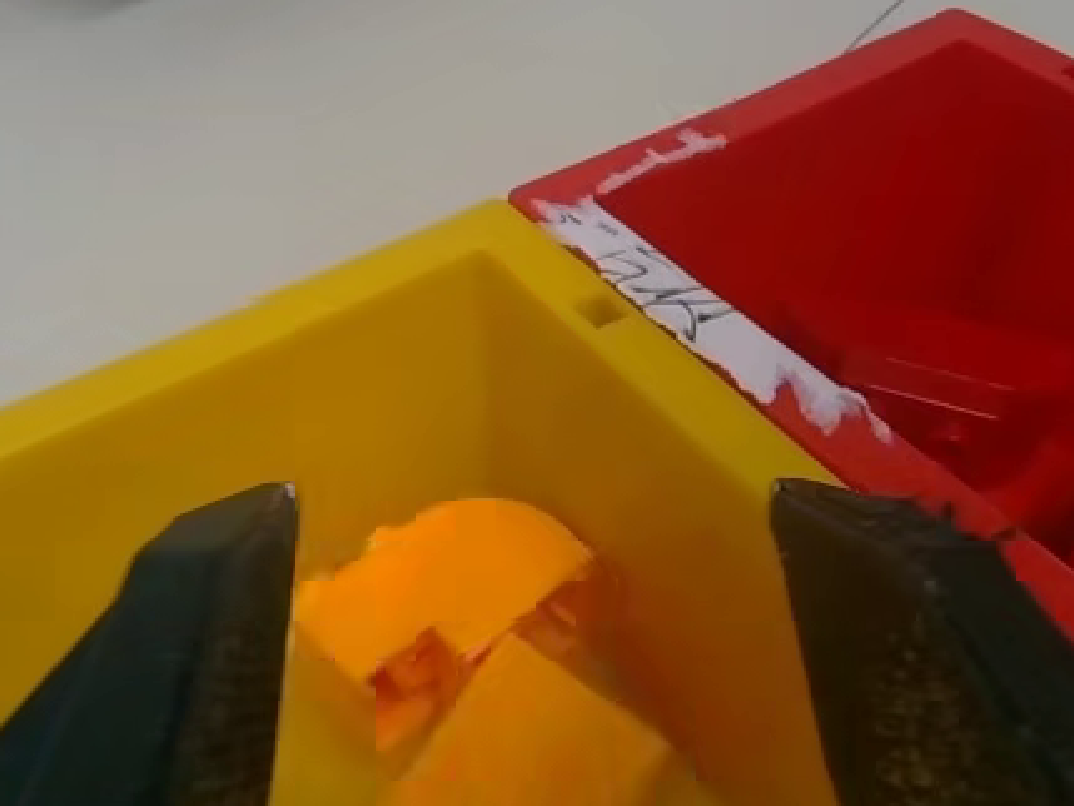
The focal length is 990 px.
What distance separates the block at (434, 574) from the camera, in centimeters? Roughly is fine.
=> It's 17 cm away.
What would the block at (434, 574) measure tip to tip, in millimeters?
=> About 45 mm, I think.
